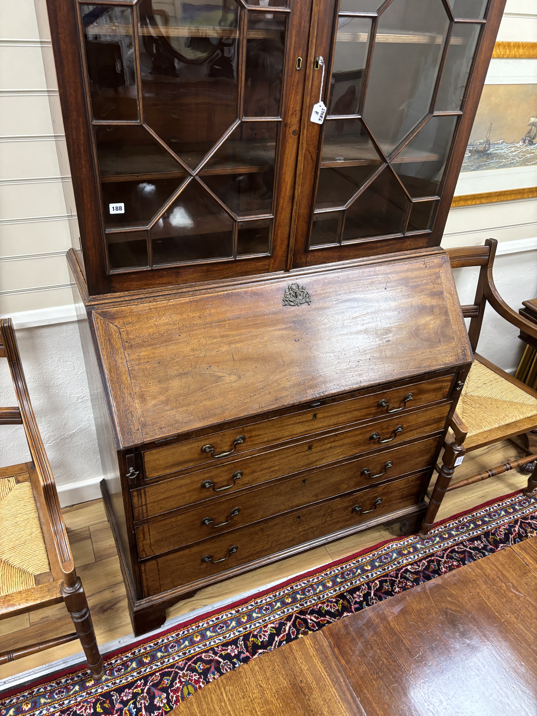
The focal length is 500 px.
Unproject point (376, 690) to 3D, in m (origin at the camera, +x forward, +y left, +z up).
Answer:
(1.10, -0.24, -0.73)

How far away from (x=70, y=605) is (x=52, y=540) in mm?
199

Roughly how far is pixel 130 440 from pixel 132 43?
0.93 meters

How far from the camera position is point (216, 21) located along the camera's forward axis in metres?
1.14

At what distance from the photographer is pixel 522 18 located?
190 centimetres

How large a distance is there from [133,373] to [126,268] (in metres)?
0.28

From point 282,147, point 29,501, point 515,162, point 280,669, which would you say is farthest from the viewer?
point 515,162

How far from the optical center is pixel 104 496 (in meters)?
2.13

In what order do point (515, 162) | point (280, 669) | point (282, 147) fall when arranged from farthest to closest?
point (515, 162)
point (282, 147)
point (280, 669)

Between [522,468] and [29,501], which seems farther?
[522,468]

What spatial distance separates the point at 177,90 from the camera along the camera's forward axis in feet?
3.91

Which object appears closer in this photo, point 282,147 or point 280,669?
point 280,669

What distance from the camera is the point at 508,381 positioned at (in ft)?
7.51

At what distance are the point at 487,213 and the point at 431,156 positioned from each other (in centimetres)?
86

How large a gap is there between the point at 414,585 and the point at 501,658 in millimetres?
800

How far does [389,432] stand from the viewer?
1789mm

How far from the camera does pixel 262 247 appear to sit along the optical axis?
148cm

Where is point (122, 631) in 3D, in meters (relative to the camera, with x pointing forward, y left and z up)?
(1.77, 0.52, -0.97)

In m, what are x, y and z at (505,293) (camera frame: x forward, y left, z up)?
(2.65, -1.26, 0.35)

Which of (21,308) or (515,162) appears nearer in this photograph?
(21,308)

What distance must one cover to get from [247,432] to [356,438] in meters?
0.45

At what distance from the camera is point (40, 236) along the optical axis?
1604 mm

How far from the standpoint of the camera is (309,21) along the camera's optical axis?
1.20m
